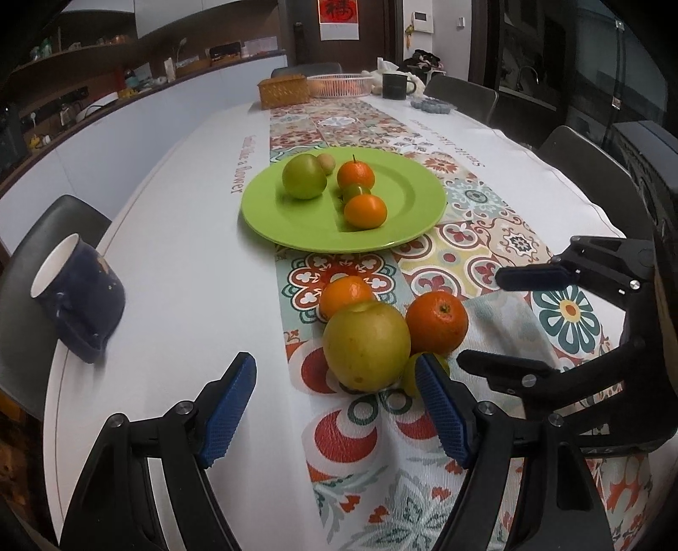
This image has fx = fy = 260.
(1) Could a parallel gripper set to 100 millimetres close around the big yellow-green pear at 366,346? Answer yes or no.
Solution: yes
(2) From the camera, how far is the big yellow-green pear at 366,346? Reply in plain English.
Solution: Measured from the camera, the big yellow-green pear at 366,346 is 12.0 centimetres away.
